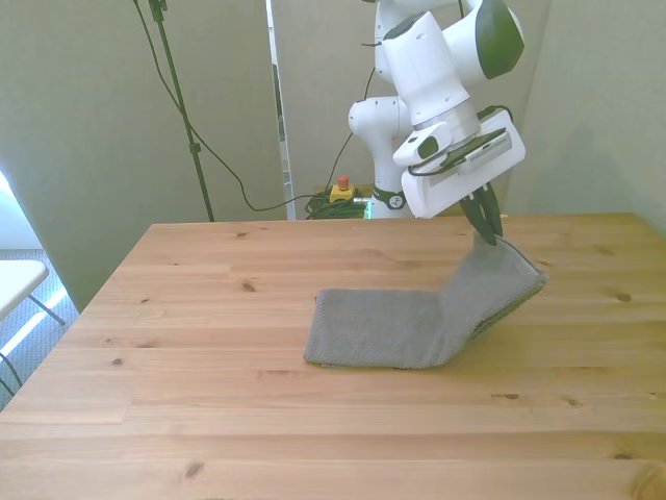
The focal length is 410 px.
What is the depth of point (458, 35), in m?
0.583
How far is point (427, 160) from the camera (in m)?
0.562
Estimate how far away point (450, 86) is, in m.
0.547
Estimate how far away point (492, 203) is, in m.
0.627
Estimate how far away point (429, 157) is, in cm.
56.2
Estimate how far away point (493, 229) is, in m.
0.641
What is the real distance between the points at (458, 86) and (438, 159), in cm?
9.8
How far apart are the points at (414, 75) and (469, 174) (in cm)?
16.1
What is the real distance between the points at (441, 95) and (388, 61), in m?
0.086
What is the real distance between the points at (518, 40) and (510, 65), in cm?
3.2
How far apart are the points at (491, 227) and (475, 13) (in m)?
0.307
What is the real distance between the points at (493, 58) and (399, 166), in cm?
19.4
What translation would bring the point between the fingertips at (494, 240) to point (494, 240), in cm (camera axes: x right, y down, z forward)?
-0.5, 0.0, -1.3
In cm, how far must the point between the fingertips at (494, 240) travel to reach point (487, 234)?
2.5
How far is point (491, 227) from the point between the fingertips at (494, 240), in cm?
2.8
